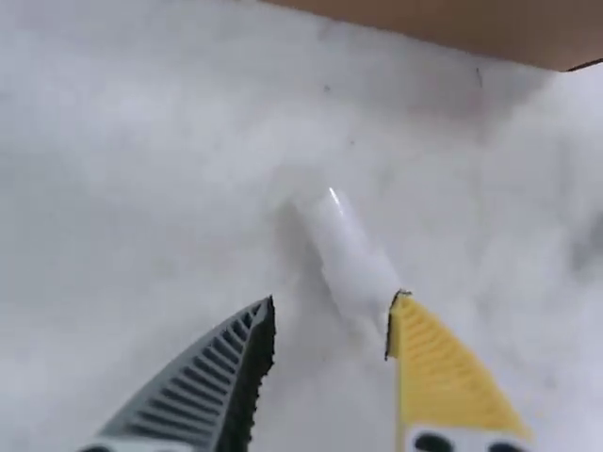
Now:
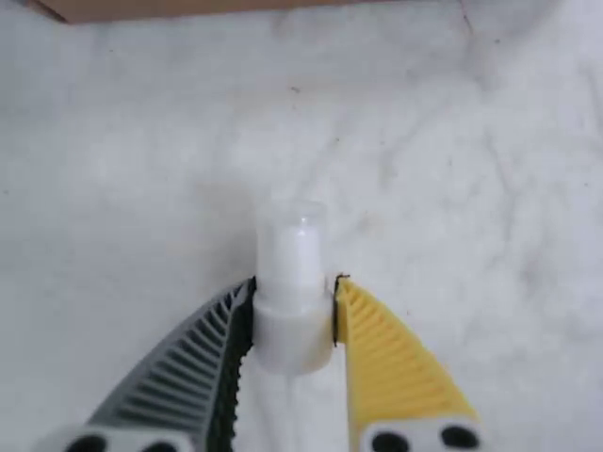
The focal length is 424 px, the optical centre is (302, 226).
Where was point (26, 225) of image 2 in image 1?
[16, 137]
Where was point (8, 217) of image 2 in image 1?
out of view
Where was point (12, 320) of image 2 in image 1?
out of view
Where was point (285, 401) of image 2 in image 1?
hidden
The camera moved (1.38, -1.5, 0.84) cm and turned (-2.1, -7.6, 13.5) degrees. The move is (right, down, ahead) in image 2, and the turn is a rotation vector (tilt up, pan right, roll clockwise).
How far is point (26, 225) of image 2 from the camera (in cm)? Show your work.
Match in image 1: (16, 137)
Lens distortion: small
With the camera's turn undone = (16, 137) rotated by (2.1, 7.6, -13.5) degrees = (77, 187)
Disparity in x = 77 - 26 = 51 px
Pixels from centre = 77 - 302 = -225 px
Depth = (focal length × move right - pixels from centre × move ahead) / disparity = (424 × 1.38 - (-225) × 0.84) / 51 = (585.12 - (-189)) / 51 = 774.12 / 51 = 15.2 cm
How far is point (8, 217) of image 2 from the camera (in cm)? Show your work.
Match in image 1: out of view, so can't triangulate
Depth ≈ 15.7 cm
